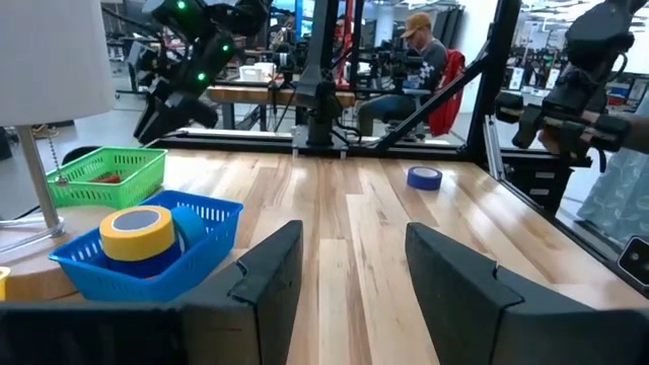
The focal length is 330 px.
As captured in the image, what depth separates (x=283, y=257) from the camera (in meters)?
0.079

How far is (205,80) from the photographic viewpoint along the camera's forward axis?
50.6 cm

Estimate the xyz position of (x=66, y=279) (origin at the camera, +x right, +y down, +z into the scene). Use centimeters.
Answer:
(-25.3, 8.9, 31.6)

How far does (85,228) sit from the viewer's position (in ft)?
1.196

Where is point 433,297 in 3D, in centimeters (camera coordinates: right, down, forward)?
(2.8, 2.8, 8.5)

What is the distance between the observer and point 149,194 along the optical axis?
20.96 inches

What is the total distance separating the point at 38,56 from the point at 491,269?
0.361 m

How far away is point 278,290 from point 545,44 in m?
4.605

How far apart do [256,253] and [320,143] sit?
68.8 centimetres

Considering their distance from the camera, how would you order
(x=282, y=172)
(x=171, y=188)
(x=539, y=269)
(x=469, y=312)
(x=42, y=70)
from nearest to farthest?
(x=469, y=312), (x=42, y=70), (x=539, y=269), (x=171, y=188), (x=282, y=172)

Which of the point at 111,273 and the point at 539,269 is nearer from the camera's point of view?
the point at 111,273

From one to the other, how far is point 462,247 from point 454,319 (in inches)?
0.73

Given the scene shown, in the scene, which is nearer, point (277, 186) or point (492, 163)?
point (277, 186)

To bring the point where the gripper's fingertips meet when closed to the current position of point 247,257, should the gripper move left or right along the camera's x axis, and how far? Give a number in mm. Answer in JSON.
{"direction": "left", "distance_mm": 29}

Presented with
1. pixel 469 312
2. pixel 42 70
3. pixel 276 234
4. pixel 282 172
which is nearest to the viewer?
pixel 469 312

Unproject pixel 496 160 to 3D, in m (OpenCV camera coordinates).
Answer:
(0.366, -0.058, 0.708)

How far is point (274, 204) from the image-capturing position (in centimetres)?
51.4

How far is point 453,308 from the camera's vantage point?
2.94 inches

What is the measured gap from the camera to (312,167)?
2.225 feet

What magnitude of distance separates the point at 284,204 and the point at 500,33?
23.38 inches

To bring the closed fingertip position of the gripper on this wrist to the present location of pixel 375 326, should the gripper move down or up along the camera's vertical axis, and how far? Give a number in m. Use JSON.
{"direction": "down", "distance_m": 0.107}

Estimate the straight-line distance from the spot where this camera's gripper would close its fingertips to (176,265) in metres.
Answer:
0.237

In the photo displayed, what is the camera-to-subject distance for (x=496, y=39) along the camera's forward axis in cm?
70.6

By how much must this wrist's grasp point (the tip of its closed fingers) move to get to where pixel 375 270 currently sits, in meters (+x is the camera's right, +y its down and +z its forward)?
(0.045, 0.075, 0.262)

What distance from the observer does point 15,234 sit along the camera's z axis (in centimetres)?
34.1

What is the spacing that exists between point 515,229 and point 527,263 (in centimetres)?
8.8

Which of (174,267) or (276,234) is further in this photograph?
(174,267)
